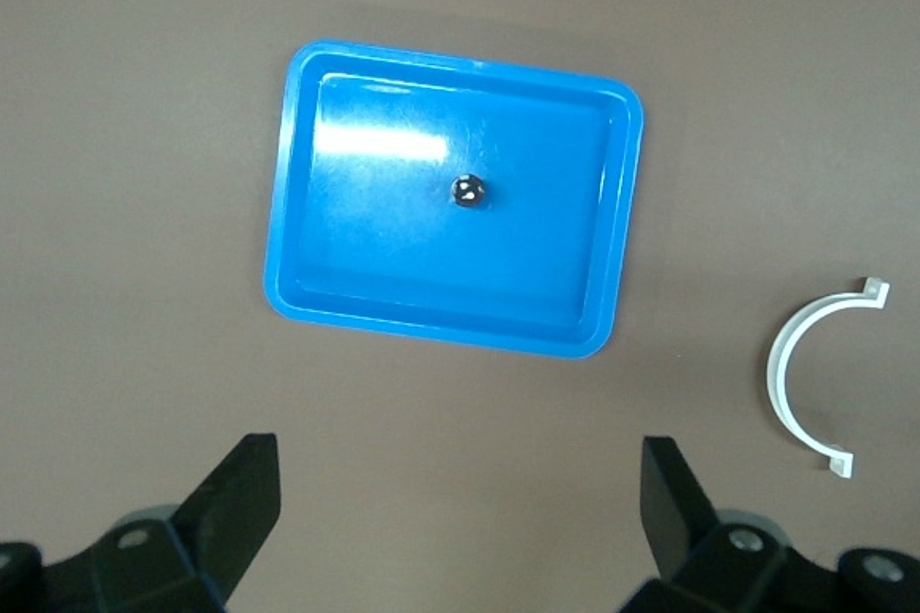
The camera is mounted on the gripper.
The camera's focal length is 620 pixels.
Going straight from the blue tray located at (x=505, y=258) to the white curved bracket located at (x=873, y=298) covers 35.9 centimetres.
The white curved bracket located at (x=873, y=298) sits 59.4 centimetres from the camera.
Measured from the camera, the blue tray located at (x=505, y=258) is 60.9 centimetres away.
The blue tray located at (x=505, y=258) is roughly 33.4 centimetres across.
